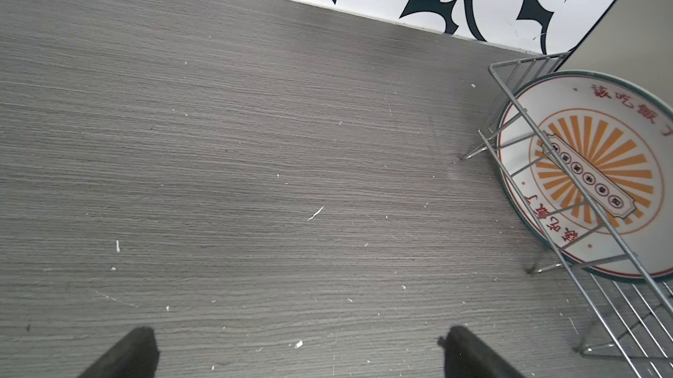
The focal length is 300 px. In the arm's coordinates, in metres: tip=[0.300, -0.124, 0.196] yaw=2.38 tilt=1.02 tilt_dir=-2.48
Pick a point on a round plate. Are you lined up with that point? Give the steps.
Round plate: at (626, 145)
Where the gripper would land if lowered vertically: (239, 361)
Gap right in the picture ≈ 0.308 m
Gap up in the picture ≈ 0.150 m
Picture right, in the arm's axes = (cos(yaw), sin(yaw)) = (cos(2.38), sin(2.38)) = (-0.724, 0.690)
Picture up, in the arm's axes = (-sin(yaw), cos(yaw)) = (-0.690, -0.724)
Move = gap right * picture right + gap up * picture up = 0.308 * (-0.724, 0.690) + 0.150 * (-0.690, -0.724) = (-0.326, 0.104) m
New position = tip + move = (0.300, -0.124) + (-0.326, 0.104) = (-0.026, -0.020) m
Distance to move = sqrt((-0.326)^2 + 0.104^2) = 0.342 m
Lined up (within 0.02 m)? 0.342 >= 0.02, so no
